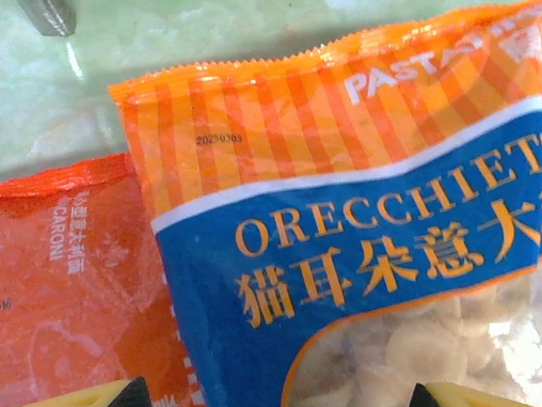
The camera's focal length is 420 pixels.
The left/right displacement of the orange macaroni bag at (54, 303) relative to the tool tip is 0.082 meters left.
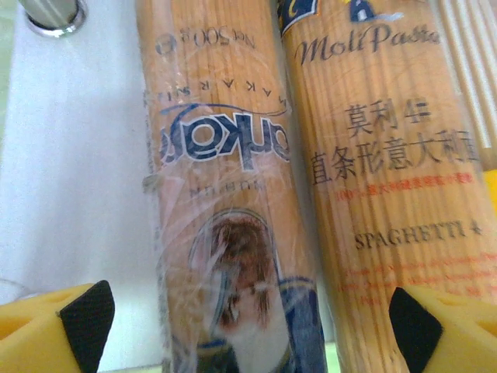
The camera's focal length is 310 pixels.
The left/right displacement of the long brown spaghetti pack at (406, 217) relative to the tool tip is 0.060 meters right.
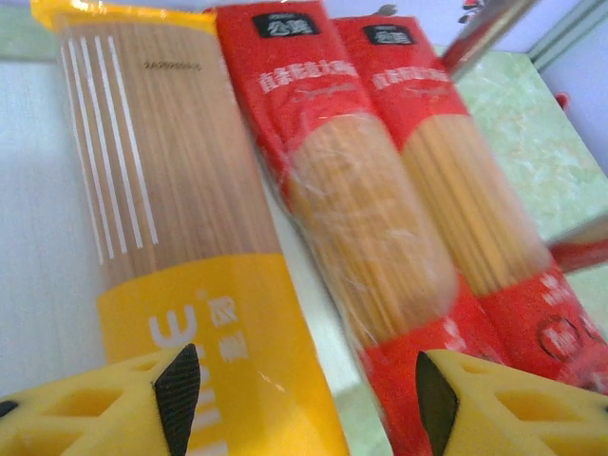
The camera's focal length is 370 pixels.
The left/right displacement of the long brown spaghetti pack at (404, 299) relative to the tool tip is 0.041 meters right.
